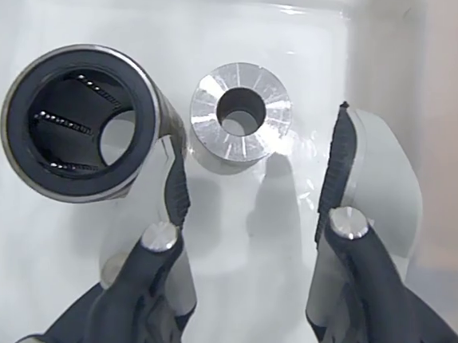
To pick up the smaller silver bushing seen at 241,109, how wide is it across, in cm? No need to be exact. 4 cm
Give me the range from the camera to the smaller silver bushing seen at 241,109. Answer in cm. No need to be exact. 16 cm
